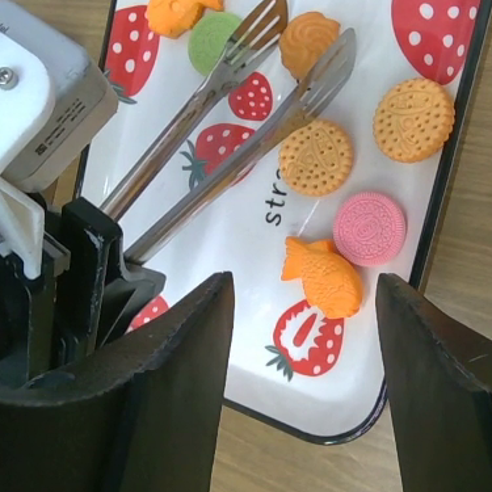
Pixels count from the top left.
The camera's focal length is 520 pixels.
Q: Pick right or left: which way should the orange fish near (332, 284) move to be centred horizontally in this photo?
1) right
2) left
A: 2
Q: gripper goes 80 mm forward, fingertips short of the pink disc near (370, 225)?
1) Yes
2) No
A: 1
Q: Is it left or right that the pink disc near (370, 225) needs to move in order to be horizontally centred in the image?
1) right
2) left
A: 2
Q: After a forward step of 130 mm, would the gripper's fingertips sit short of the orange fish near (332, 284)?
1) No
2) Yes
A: 1
